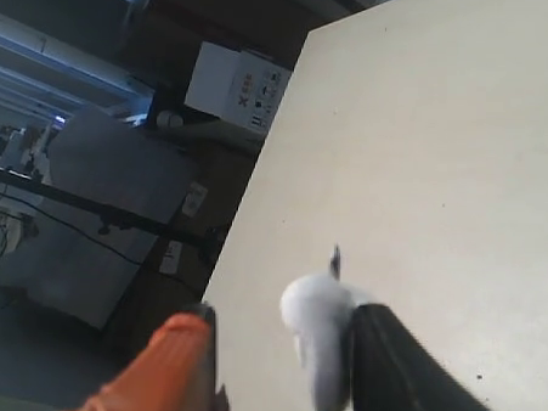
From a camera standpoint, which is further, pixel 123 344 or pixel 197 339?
pixel 123 344

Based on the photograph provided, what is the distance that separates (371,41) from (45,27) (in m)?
1.920

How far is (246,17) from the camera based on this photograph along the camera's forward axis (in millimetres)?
1791

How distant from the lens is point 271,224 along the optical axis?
841mm

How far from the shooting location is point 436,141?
56.7cm

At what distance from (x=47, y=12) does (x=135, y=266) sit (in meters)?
1.103

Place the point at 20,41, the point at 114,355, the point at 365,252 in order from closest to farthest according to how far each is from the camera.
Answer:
the point at 365,252, the point at 114,355, the point at 20,41

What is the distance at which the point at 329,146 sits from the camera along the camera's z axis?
0.766 meters

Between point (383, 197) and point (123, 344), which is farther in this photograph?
point (123, 344)

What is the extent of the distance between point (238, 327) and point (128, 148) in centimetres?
126.4

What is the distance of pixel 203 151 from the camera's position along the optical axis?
1998 mm

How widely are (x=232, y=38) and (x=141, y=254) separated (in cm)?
73.0

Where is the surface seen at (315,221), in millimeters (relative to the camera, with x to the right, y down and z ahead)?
(50, 20, 727)

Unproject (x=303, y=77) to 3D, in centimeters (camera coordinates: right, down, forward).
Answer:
(4.6, -20.4, 94.3)

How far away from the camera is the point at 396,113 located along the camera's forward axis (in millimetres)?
651

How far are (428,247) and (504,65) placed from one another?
174 mm

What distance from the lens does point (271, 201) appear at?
34.34 inches

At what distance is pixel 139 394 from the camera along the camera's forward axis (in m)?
0.083

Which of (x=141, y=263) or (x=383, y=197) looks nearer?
(x=383, y=197)

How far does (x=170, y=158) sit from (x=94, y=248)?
14.69 inches

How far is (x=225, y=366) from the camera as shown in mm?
800

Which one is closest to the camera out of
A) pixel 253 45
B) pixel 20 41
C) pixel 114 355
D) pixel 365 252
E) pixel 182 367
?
pixel 182 367

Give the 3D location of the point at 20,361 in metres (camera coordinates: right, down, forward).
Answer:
(-0.710, 0.436, 1.726)
